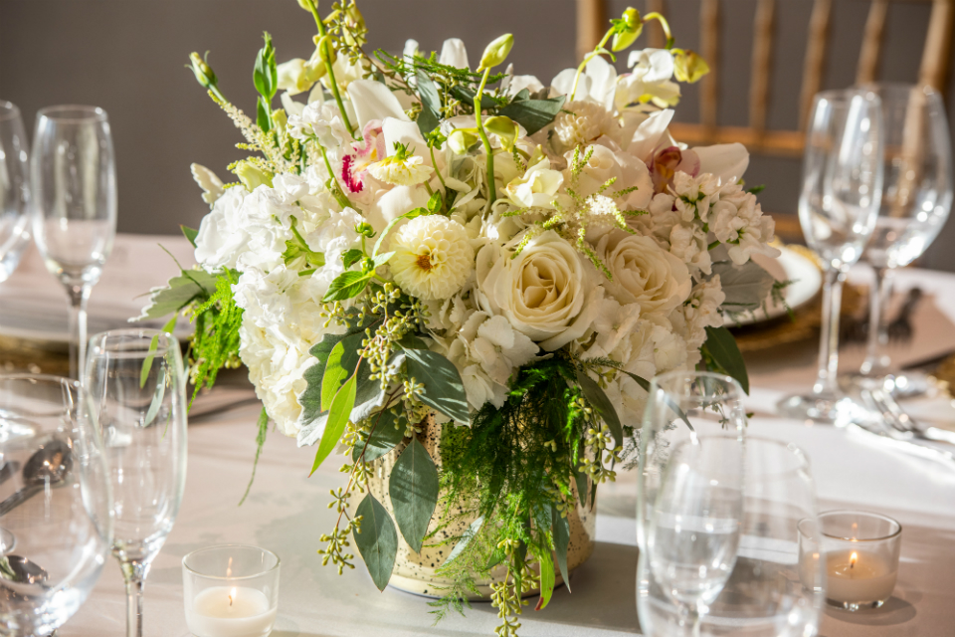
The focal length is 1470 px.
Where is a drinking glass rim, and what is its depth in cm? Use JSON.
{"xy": [760, 440], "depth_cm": 63.2}
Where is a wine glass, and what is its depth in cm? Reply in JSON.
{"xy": [837, 224], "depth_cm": 109.7}
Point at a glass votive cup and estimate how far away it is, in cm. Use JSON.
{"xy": [852, 556], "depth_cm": 82.2}
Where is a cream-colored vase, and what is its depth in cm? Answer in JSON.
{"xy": [436, 554], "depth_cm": 81.3}
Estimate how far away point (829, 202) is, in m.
1.102
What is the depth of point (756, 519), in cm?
63.4
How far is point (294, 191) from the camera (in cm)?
77.1
